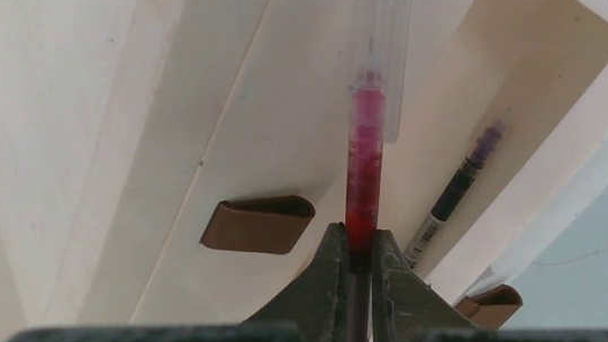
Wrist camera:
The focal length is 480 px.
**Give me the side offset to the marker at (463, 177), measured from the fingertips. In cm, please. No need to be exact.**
right: 5

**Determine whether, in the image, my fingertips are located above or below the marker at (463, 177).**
below

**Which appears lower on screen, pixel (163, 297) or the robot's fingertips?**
pixel (163, 297)

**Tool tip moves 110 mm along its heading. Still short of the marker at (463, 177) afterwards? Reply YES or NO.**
NO

